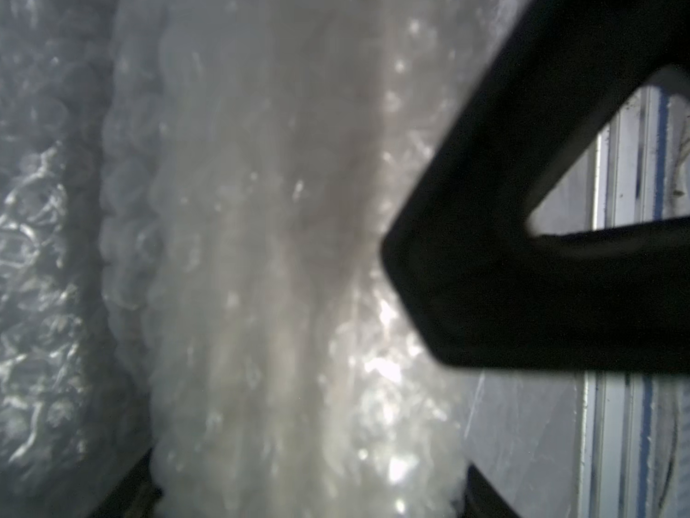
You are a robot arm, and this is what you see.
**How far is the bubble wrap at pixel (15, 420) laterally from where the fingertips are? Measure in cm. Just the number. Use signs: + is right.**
-6.5

